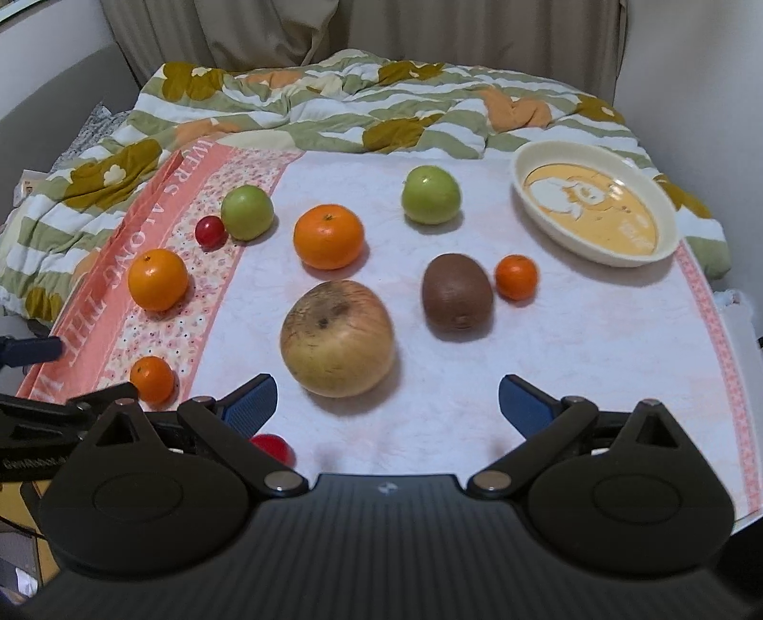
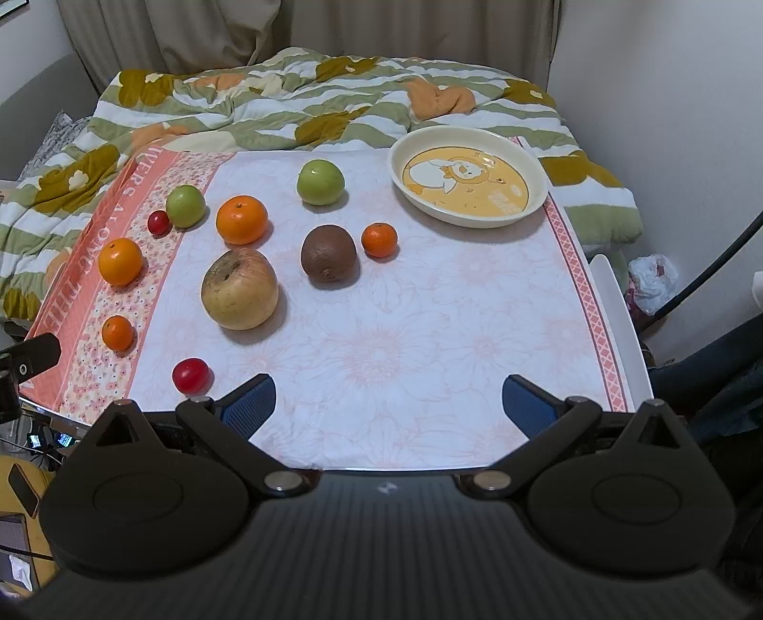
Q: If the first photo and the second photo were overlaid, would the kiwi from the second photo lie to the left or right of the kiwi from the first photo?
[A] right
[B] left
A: [B]
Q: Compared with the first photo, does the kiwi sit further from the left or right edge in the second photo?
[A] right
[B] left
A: [A]
